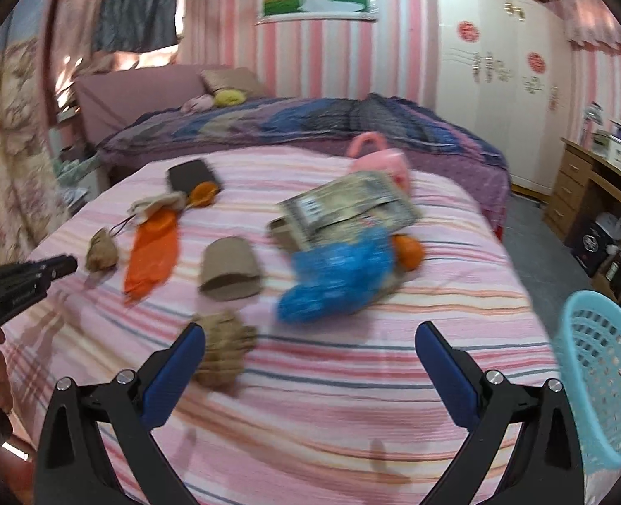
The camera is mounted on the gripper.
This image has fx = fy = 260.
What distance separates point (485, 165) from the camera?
719 mm
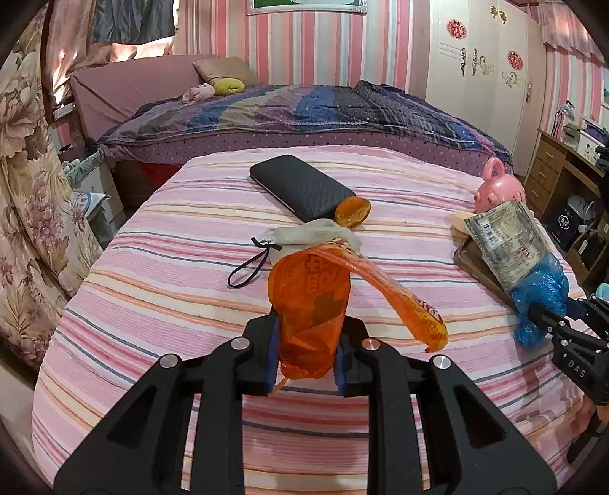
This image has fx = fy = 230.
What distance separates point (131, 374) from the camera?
122 mm
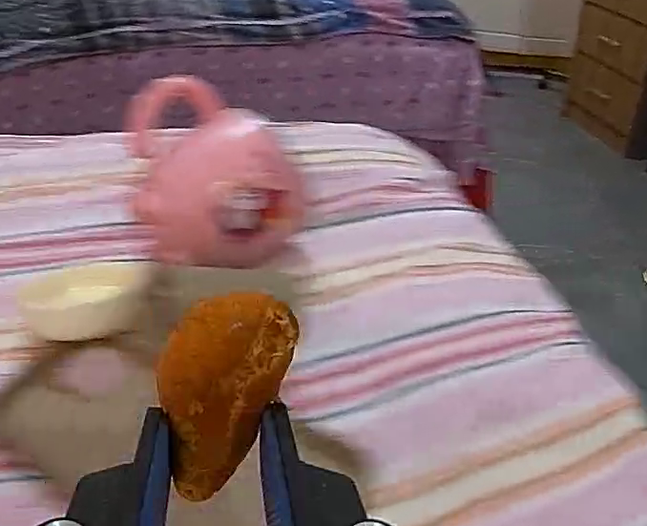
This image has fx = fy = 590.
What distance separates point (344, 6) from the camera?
879 mm
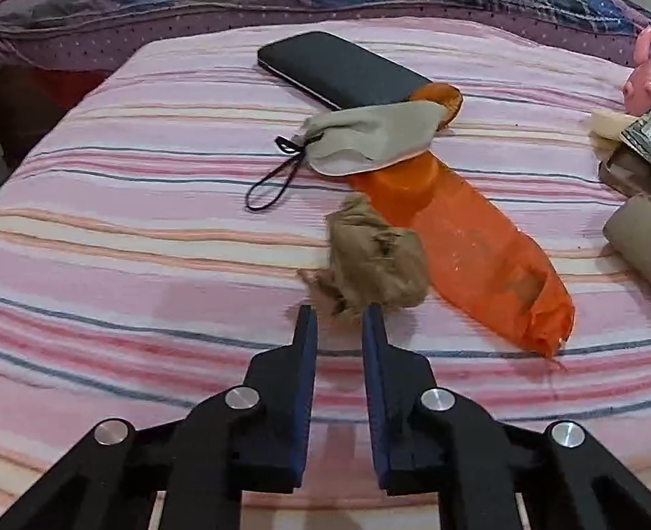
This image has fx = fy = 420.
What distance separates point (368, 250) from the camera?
154 mm
